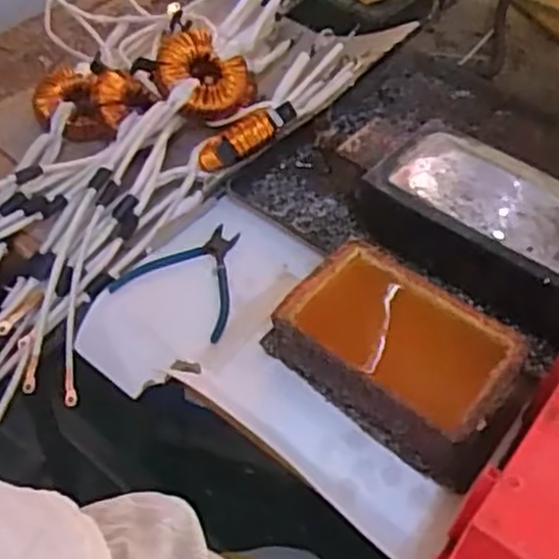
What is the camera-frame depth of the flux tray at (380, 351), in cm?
69.4
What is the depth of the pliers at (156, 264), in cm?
78.9
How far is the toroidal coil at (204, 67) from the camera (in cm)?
92.5
